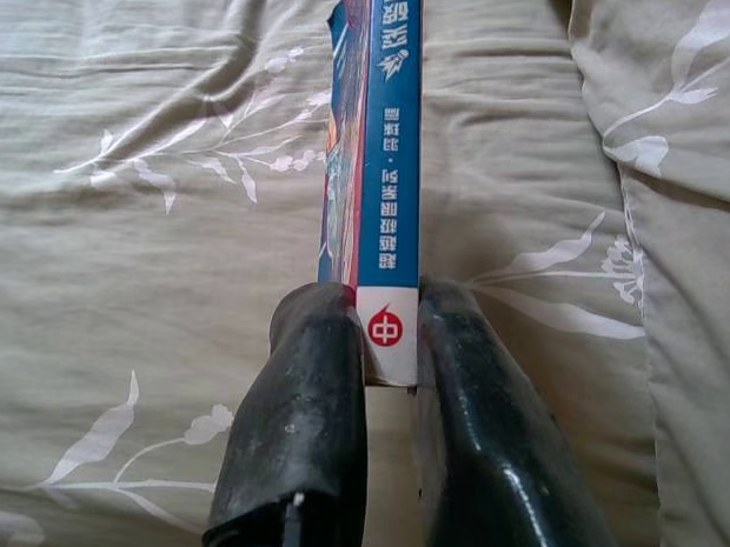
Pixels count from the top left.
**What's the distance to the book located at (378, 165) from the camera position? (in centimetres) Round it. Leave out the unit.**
10

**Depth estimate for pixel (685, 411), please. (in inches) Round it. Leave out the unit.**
9

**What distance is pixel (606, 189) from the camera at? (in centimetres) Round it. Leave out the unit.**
30

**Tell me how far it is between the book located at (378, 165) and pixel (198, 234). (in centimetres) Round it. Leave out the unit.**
25

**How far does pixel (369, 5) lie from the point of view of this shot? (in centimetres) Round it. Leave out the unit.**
11

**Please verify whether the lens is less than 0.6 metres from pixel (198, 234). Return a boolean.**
True

